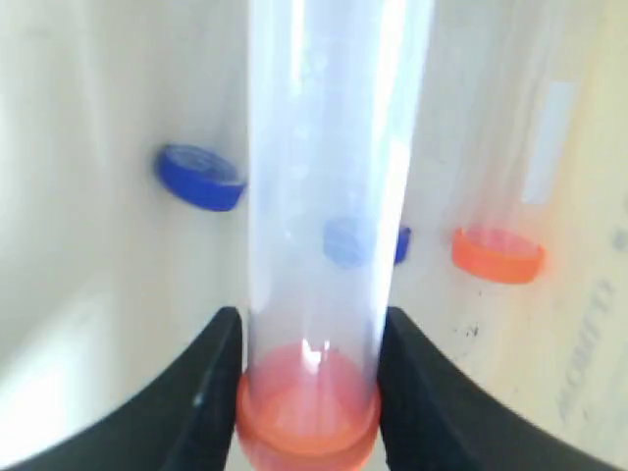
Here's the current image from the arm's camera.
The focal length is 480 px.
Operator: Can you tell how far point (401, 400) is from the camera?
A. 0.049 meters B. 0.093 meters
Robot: B
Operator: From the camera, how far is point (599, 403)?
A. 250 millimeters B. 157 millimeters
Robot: B
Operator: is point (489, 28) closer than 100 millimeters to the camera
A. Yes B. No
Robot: B
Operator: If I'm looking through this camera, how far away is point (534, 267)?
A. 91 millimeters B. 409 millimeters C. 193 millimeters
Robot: C
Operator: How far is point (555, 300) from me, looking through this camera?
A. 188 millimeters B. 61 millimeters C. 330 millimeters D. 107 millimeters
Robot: A
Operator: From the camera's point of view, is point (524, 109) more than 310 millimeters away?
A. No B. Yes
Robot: A
